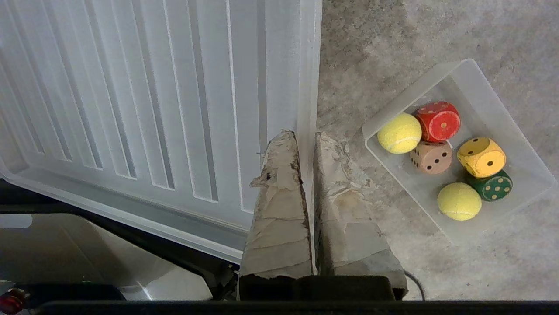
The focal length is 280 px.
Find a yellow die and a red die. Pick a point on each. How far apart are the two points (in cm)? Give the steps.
Yellow die: pixel (481, 157), depth ~ 43.2 cm
Red die: pixel (438, 121), depth ~ 41.4 cm
Offset in the image plane ~ 9.6 cm
Depth offset = 43.2 - 41.4 = 1.8 cm
Distance = sqrt(offset in the image plane**2 + depth offset**2) = sqrt(9.6**2 + 1.8**2) = 9.8 cm
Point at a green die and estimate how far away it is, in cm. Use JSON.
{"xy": [493, 186], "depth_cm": 44.9}
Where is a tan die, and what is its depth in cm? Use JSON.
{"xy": [432, 157], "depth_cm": 43.6}
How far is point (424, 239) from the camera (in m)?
0.56
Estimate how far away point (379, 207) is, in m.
0.53
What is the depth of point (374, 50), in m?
0.43
